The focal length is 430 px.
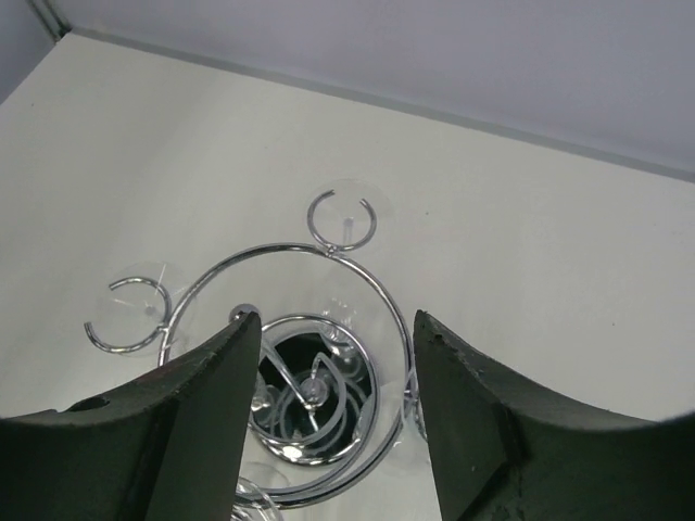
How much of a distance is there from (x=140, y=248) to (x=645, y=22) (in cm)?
64.5

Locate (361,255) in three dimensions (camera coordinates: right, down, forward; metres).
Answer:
(0.017, -0.011, 0.530)

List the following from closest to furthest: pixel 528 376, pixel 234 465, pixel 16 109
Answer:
pixel 234 465 → pixel 528 376 → pixel 16 109

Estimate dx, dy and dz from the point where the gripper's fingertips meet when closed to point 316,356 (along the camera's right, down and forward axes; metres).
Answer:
(-0.030, 0.081, 0.315)

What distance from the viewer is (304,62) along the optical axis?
65.8 cm

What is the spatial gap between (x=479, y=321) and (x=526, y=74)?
0.339m

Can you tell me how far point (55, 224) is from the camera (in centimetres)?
54.8

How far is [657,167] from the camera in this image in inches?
23.77

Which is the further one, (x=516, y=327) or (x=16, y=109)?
(x=16, y=109)

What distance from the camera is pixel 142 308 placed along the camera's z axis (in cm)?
49.8

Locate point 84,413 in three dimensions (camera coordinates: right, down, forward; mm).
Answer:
(-40, 23, 65)

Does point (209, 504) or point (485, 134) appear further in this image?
point (485, 134)

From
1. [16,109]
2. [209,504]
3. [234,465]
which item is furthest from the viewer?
[16,109]

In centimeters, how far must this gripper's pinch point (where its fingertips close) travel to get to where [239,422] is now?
4.7

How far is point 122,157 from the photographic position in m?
0.597

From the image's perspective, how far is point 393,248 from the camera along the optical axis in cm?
53.6

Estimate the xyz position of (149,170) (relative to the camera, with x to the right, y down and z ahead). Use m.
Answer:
(-0.275, -0.129, 0.587)

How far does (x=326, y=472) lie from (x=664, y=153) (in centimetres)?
62.5

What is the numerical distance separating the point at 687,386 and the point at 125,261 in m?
0.668

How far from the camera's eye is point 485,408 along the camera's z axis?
3.02 inches

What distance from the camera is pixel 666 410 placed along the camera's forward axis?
1.481 ft

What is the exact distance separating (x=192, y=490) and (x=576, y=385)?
1.580 feet

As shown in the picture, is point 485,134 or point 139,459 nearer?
point 139,459

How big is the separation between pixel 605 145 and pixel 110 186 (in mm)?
707

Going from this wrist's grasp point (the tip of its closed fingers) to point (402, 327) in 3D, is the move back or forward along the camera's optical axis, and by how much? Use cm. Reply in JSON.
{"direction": "forward", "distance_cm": 11.0}

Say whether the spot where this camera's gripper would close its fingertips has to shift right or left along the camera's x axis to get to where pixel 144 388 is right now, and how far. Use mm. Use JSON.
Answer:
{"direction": "left", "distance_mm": 36}

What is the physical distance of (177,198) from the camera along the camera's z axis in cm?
56.7
